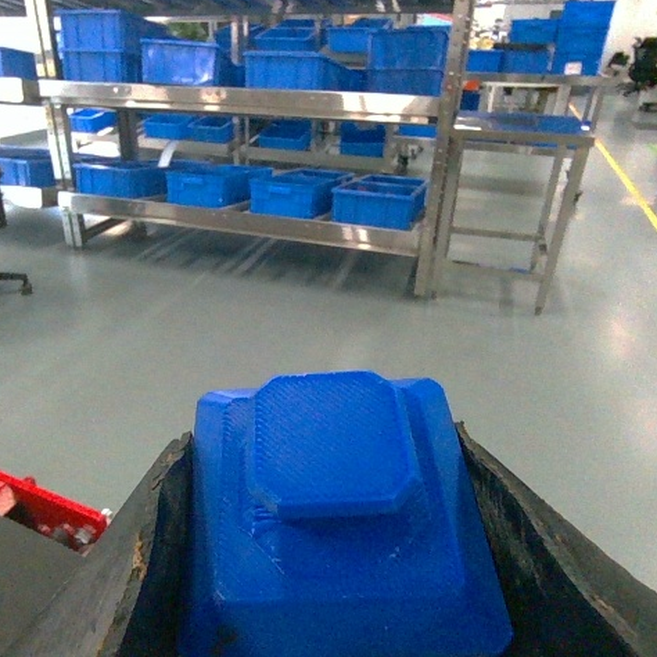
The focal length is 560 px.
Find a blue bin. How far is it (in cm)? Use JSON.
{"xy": [337, 535], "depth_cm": 7.2}
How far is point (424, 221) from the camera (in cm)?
249.1
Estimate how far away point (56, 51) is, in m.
2.74
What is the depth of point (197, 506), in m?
0.08
